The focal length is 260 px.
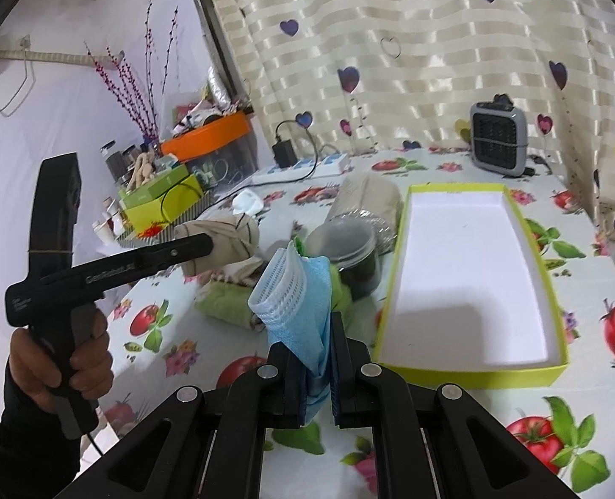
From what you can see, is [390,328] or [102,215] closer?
[390,328]

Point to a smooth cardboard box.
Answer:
[477,368]

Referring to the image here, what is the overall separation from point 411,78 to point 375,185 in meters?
0.35

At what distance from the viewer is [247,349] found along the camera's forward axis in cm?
24.8

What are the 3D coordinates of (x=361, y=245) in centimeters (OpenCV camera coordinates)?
(4.9, -0.4, 23.2)

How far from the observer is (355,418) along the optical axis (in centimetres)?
6.2

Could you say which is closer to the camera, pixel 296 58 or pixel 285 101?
pixel 296 58

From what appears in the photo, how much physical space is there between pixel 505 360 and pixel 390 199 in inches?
8.78

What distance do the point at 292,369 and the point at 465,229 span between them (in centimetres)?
29.5

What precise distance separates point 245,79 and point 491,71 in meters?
0.64

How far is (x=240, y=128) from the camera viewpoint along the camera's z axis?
0.70 m

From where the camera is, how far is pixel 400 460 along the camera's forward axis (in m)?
0.04

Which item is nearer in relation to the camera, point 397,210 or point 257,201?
point 397,210

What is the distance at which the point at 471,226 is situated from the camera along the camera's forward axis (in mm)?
284

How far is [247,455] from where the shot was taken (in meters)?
0.04

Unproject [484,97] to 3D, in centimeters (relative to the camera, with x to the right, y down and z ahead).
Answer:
(38.2, -33.5, 39.7)

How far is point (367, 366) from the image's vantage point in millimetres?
75

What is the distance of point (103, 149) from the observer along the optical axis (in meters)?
0.82
